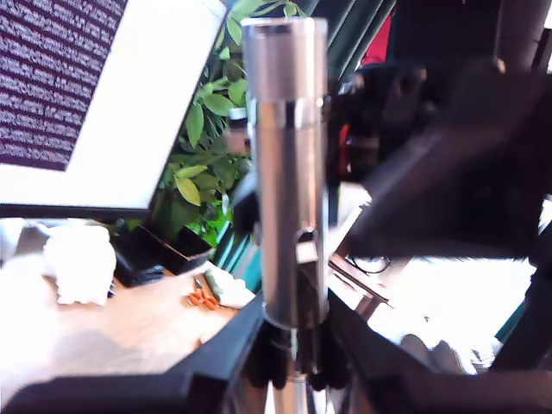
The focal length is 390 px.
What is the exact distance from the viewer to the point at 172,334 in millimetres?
567

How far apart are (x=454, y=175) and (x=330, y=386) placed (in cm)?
7.6

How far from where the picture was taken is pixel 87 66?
15.84 inches

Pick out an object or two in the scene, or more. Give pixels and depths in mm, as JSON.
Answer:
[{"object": "metallic laser pointer", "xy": [289, 173], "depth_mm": 82}]

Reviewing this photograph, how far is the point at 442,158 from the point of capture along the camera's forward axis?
0.109 meters

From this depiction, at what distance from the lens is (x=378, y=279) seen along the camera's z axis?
241.3 centimetres

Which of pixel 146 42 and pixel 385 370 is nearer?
pixel 385 370

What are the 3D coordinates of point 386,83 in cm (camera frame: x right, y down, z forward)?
(4.1, -5.4, 16.0)

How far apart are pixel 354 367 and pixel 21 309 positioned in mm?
499

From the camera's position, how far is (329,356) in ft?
0.350

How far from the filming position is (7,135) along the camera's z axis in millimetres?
365

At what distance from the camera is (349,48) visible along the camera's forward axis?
1.040 m

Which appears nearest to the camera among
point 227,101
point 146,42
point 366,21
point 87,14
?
point 87,14

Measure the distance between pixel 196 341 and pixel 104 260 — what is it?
6.98 inches

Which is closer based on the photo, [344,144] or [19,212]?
[344,144]

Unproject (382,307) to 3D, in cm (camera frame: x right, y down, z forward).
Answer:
(54.6, 52.3, 220.1)

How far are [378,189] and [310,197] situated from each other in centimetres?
2.3

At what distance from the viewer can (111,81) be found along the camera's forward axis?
0.434 m
